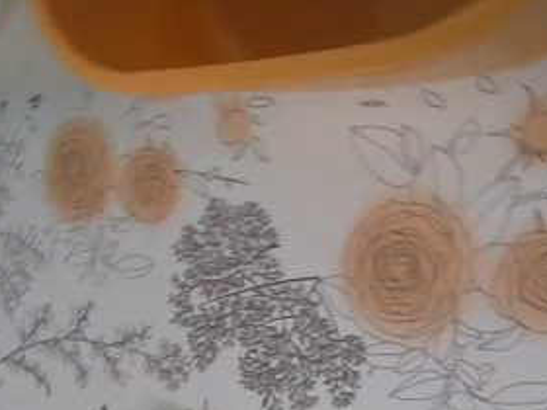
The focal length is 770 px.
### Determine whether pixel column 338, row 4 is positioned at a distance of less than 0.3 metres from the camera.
yep

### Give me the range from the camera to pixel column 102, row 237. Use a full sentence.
As far as I can tell, pixel column 102, row 237 is 0.294 metres from the camera.

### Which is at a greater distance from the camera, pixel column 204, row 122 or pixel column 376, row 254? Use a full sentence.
Seen from the camera, of pixel column 204, row 122 and pixel column 376, row 254 the further one is pixel column 204, row 122.

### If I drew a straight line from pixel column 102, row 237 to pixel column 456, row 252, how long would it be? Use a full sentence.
The Euclidean distance from pixel column 102, row 237 to pixel column 456, row 252 measures 0.144 metres.

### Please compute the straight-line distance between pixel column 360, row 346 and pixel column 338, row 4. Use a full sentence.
The estimated distance from pixel column 338, row 4 to pixel column 360, row 346 is 0.100 metres.

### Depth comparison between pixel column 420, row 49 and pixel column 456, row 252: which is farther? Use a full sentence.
Of pixel column 420, row 49 and pixel column 456, row 252, the camera is farther from pixel column 456, row 252.

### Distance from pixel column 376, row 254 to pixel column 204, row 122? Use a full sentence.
Measured in 3D, the distance from pixel column 204, row 122 to pixel column 376, row 254 is 0.080 metres.

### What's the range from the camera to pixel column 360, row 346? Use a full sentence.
Pixel column 360, row 346 lies at roughly 0.223 metres from the camera.

